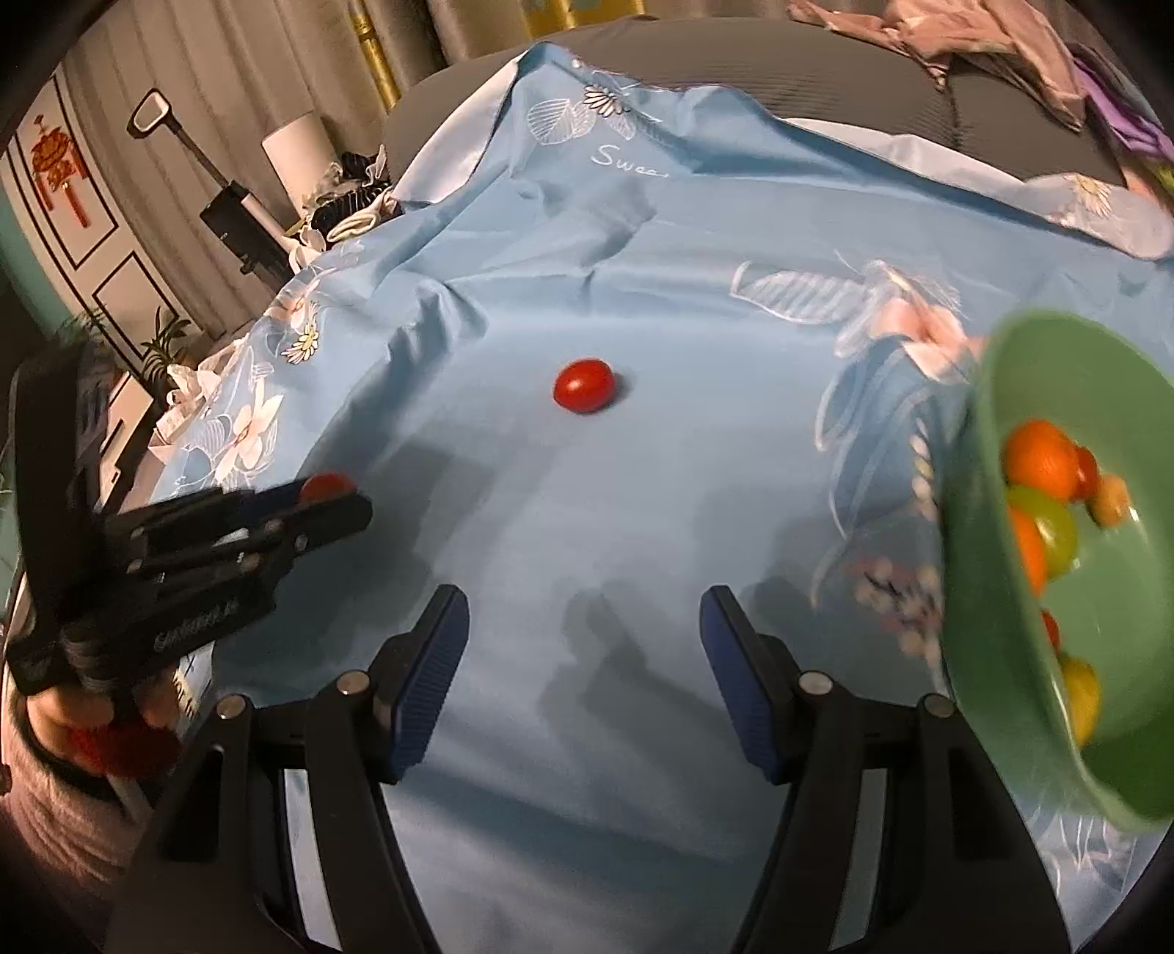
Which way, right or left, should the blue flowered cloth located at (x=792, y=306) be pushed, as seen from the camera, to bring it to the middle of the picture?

Left.

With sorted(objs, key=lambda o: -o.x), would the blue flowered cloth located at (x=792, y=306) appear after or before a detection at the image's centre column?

Before.

